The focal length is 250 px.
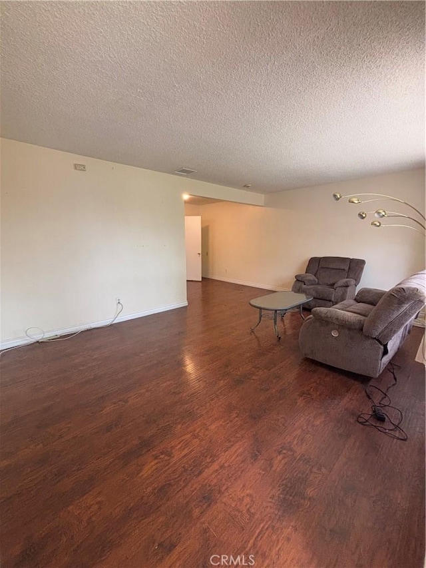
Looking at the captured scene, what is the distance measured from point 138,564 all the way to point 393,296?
93.5 inches

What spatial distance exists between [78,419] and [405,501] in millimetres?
2183

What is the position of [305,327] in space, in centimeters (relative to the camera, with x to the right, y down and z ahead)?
(103, 49, 274)

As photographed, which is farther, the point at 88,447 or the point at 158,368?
the point at 158,368

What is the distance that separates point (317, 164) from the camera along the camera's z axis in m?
3.82

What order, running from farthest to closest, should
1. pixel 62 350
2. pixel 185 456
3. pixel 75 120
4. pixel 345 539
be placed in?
pixel 62 350
pixel 75 120
pixel 185 456
pixel 345 539

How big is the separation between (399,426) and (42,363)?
3.46 m

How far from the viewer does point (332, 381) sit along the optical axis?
2422 mm

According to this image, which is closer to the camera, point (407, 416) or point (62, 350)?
point (407, 416)

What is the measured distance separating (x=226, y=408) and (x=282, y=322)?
243cm

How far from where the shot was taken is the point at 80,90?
6.18 feet

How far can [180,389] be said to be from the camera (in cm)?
229

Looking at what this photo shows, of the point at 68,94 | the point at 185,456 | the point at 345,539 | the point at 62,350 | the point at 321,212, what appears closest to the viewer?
the point at 345,539

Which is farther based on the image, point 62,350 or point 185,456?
point 62,350

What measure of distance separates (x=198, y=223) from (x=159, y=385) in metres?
5.95

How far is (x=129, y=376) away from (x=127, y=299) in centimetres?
194

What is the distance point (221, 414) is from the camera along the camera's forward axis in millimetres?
1966

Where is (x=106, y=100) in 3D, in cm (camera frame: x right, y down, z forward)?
(-88, -151, 203)

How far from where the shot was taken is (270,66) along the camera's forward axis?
1.62 meters

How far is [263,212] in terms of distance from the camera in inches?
256

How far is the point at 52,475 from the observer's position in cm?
147

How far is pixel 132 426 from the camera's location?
1.85 metres

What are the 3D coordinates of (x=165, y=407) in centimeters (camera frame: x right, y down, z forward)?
(-40, 103, 205)
